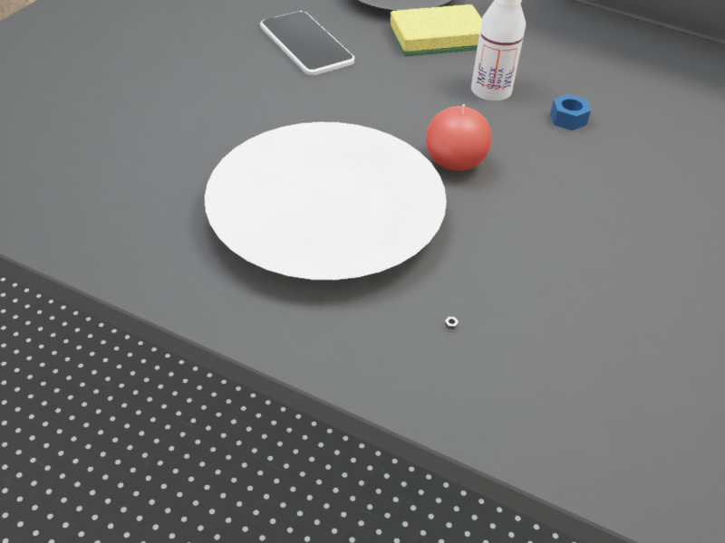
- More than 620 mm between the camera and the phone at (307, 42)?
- Yes.
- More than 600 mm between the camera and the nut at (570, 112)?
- Yes.
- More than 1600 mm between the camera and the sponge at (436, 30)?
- No.
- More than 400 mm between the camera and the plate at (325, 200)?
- Yes.
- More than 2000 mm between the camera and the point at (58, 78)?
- No.
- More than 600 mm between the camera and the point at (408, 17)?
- Yes.
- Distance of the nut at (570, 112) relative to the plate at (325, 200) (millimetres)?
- 308 mm.
